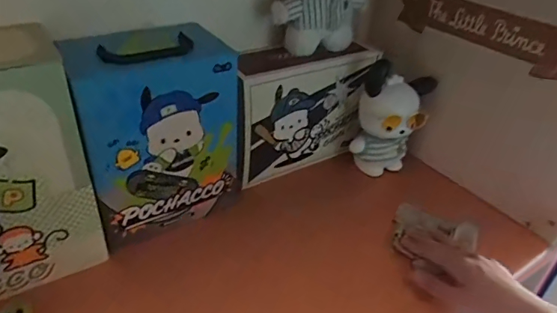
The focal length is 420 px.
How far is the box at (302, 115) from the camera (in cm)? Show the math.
Edges: (281, 47), (281, 176)
Real size ≈ 21.0 cm
Size in pixels = 176 − 47 = 129 px
Depth = focal length × real size / size in pixels = 420 × 21.0 / 129 = 68.4 cm
